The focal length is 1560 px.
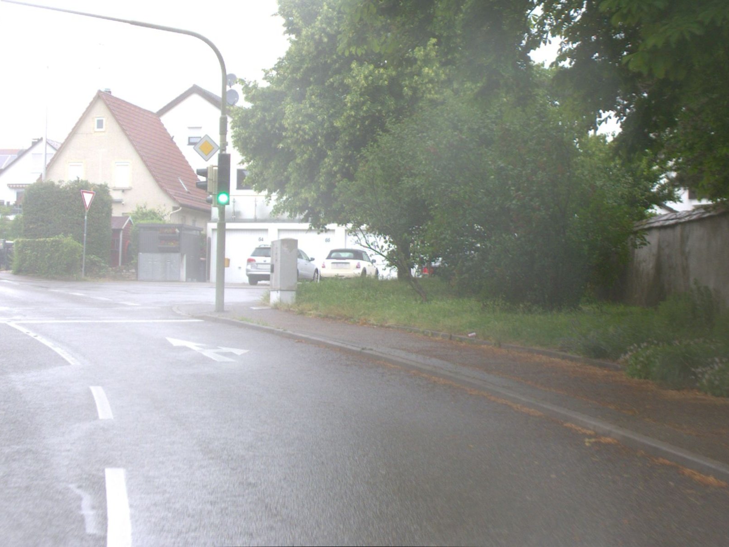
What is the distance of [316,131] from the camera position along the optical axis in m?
35.4

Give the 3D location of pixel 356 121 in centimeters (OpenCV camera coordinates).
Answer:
(-18, -336, 3460)

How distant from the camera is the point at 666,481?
10.0m

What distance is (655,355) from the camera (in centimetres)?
1672

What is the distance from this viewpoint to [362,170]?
35327 millimetres

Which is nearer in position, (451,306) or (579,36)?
(579,36)

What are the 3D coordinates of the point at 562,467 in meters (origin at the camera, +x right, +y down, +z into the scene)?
(1.31, 1.28, 10.38)

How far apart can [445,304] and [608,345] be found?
8.68 metres

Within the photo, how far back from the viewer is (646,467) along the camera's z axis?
10.6m

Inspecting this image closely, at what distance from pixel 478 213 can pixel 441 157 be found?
3.80 ft

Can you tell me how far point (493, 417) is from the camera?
43.7ft

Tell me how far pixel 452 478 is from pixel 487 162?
17146 mm

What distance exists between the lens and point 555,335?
831 inches

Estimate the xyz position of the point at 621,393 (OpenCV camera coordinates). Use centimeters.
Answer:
(243, 113, 1481)

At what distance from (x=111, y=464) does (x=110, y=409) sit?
10.1ft

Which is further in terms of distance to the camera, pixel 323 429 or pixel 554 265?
pixel 554 265

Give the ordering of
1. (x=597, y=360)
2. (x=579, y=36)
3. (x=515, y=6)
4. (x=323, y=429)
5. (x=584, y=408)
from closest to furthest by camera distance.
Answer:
(x=323, y=429) → (x=584, y=408) → (x=597, y=360) → (x=515, y=6) → (x=579, y=36)

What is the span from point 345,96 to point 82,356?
1787 centimetres

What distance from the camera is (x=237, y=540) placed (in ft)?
26.2

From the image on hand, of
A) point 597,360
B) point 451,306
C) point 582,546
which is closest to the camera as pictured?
point 582,546

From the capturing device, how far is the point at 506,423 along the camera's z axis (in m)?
12.9

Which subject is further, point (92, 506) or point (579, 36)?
point (579, 36)

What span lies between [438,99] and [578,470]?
22.3m
